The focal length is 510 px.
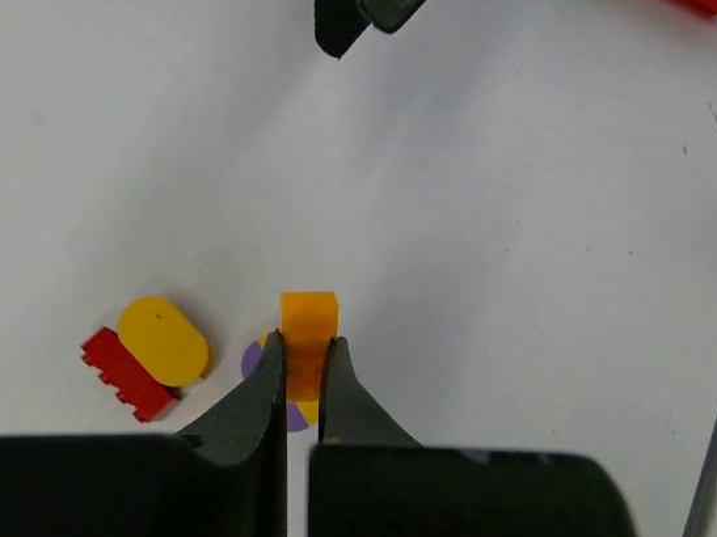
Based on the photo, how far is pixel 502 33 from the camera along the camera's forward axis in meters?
0.459

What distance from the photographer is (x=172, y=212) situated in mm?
367

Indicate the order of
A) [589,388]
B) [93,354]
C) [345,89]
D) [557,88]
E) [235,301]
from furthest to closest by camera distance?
[557,88] → [345,89] → [589,388] → [235,301] → [93,354]

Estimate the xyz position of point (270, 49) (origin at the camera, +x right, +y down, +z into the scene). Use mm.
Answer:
(-72, -178, 418)

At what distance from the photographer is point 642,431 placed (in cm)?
37.7

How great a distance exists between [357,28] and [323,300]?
12.6 centimetres

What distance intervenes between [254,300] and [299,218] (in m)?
0.070

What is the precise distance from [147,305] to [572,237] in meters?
0.320

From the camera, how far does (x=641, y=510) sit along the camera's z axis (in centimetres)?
36.0

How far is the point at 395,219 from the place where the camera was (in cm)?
39.3

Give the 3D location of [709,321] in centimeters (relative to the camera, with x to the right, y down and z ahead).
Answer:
(27.5, 4.2, 41.1)

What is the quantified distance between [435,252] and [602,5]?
0.977 feet

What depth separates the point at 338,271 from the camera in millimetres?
374

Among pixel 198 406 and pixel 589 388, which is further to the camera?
pixel 589 388

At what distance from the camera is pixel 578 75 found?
18.09 inches

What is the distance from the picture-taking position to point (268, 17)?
0.426m

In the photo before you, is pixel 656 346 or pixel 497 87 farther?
pixel 497 87

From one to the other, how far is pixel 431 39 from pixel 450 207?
0.154 meters

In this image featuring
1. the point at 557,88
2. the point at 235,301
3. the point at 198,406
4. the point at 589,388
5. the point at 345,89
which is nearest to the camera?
the point at 198,406

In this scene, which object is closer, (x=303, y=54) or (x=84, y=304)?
(x=84, y=304)

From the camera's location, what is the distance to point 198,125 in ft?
1.277

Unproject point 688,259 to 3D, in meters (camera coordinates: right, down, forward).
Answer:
(0.266, -0.007, 0.424)

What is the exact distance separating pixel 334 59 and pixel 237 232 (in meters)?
0.169
